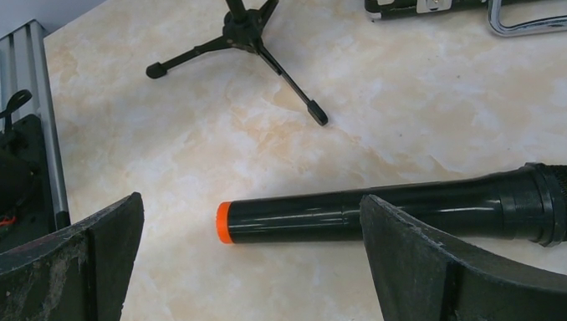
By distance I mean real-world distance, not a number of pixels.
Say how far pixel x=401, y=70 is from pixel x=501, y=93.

Approximately 7.9 cm.

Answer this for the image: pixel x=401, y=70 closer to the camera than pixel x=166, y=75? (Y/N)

Y.

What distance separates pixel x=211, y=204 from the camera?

Approximately 30.9 cm.

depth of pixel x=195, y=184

Approximately 32.2 cm.

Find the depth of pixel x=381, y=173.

Approximately 28.6 cm.

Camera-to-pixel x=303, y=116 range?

Approximately 32.8 cm.

